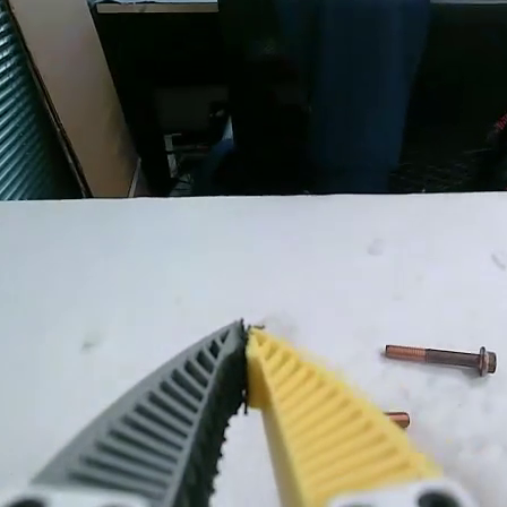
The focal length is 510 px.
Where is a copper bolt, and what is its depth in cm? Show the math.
Location: (482, 362)
Opposite edges: (397, 359), (496, 361)
Size in pixels = √((496 − 397)² + (361 − 359)²) = 99 px
Physical size ≈ 6.3 cm
Distance from the camera = focal length × physical size ÷ size in pixels = 510 × 6.3 ÷ 99 = 32.5 cm
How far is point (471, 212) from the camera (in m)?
0.490
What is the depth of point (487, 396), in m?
0.326
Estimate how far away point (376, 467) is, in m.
0.083
